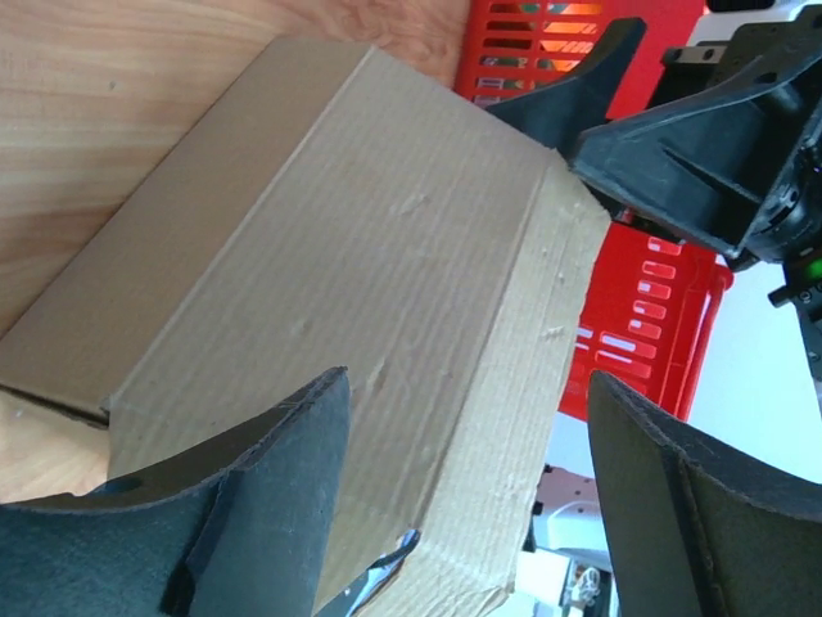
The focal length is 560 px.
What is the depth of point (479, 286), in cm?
20.3
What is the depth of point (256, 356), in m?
0.163
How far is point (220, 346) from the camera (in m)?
0.160
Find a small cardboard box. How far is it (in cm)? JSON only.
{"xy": [355, 230], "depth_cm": 19.2}
